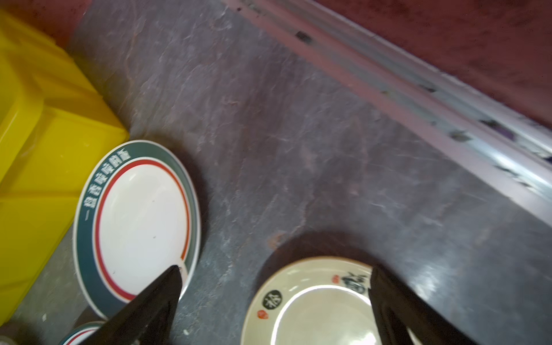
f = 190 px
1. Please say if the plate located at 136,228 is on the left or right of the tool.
left
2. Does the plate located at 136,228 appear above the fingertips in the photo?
yes
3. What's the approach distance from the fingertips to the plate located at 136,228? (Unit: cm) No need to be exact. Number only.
10
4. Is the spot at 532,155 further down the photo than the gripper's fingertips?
no
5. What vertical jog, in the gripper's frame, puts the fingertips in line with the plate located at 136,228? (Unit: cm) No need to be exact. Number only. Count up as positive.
-7
